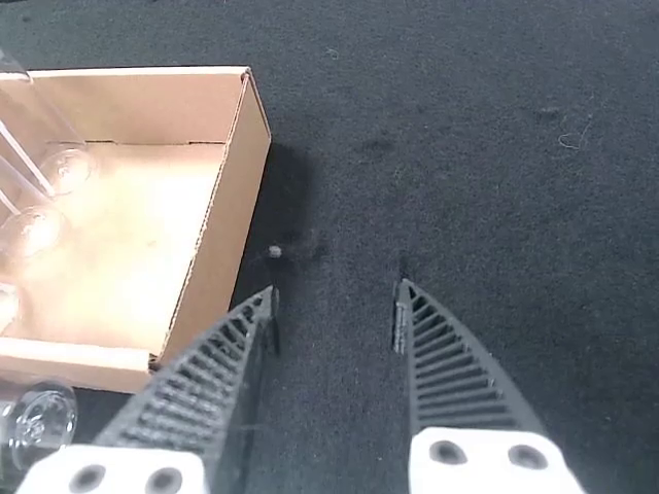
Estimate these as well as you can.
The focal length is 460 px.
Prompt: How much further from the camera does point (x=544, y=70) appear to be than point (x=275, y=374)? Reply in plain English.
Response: 8.0 centimetres behind.

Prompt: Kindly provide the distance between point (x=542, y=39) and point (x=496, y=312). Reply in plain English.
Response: Somewhere around 20.7 centimetres.

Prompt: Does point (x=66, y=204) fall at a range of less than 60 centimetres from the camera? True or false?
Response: True

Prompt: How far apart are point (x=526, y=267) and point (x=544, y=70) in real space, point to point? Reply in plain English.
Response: Around 14.9 centimetres.

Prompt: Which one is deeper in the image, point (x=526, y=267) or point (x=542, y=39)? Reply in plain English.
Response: The more distant is point (x=542, y=39).

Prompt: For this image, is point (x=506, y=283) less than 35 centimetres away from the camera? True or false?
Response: True

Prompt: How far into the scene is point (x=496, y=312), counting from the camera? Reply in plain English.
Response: It's about 22.1 centimetres away.

